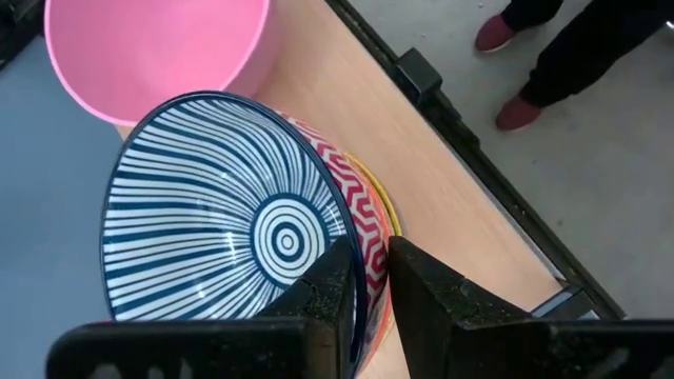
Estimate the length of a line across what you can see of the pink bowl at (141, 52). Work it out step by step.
Real size: about 13.1 cm
Edge pixels: (52, 63), (271, 63)
Apparent size = 271 - 52 = 219 px
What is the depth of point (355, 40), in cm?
25.3
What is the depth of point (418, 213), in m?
0.236
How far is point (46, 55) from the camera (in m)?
0.510
